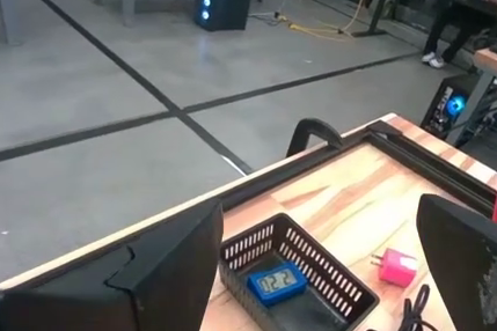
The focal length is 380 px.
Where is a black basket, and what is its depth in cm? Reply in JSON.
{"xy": [318, 321], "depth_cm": 41.2}
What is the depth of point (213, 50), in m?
3.392
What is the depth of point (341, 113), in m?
2.924
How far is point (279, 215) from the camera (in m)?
0.469
